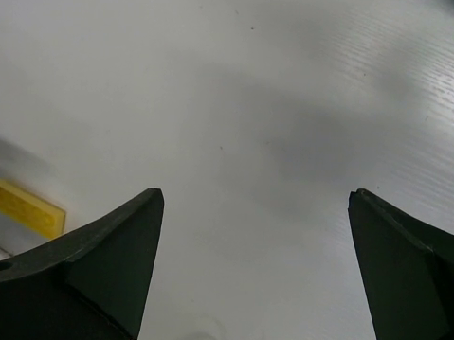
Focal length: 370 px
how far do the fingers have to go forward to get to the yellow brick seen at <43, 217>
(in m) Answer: 0.115
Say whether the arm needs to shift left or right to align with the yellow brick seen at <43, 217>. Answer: left
